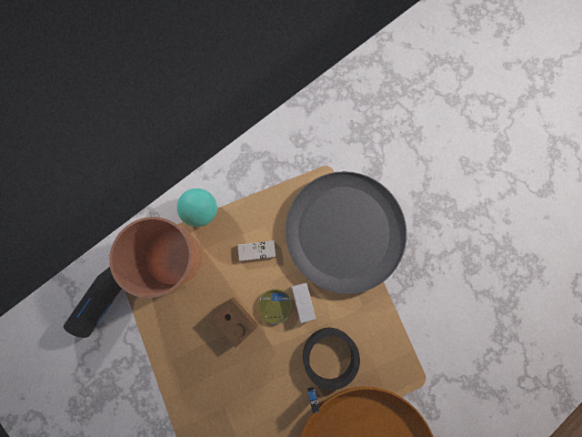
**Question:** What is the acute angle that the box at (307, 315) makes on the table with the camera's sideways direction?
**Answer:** 76 deg.

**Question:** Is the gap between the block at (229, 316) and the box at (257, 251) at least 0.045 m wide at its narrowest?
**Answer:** Yes.

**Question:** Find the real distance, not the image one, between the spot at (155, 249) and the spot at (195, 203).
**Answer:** 0.128 m.

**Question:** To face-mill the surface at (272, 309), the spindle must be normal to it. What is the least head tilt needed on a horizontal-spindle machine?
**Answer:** 90 deg.

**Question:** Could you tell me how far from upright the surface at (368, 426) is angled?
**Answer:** 90 deg.

